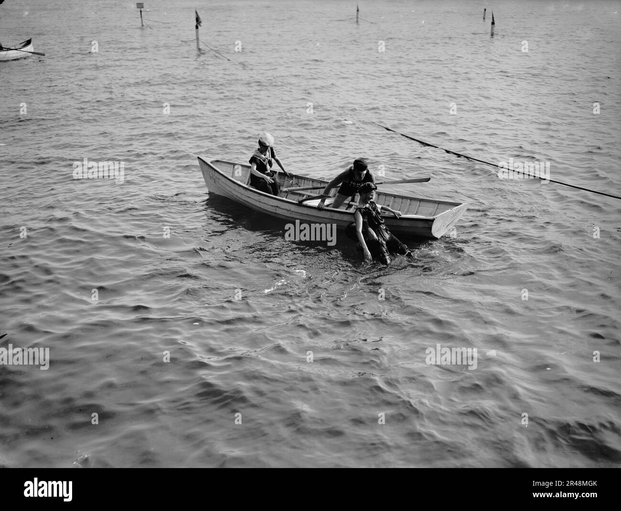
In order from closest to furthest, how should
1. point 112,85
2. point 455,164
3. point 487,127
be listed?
point 455,164
point 487,127
point 112,85

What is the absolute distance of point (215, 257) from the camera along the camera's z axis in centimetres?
1255

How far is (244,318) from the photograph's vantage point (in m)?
10.1

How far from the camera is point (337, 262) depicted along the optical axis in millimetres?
12055

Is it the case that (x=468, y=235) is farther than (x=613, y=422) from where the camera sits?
Yes

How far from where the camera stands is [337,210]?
12.6 m

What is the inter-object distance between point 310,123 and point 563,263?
1458 cm

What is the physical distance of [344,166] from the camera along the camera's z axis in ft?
61.8

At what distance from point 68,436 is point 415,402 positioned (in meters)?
4.73

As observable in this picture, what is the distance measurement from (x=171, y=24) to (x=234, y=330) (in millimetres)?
53556

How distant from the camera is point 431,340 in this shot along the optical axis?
374 inches

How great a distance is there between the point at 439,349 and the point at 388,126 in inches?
639

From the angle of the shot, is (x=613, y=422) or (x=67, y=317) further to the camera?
(x=67, y=317)

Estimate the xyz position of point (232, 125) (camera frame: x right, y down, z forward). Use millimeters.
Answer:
(-3278, -5453, 23906)

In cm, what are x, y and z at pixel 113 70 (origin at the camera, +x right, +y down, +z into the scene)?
(-1170, -1103, 3391)

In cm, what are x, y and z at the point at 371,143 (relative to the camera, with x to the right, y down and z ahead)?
(232, -427, 2166)

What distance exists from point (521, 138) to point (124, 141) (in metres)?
15.0

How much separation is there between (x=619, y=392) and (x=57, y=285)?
33.3 feet

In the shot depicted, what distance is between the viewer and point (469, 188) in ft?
55.1

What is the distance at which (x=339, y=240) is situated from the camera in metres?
13.0

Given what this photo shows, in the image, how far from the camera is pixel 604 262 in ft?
39.3

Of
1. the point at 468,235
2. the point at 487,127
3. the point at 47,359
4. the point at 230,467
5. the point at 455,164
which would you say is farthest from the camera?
the point at 487,127

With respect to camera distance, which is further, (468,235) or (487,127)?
(487,127)
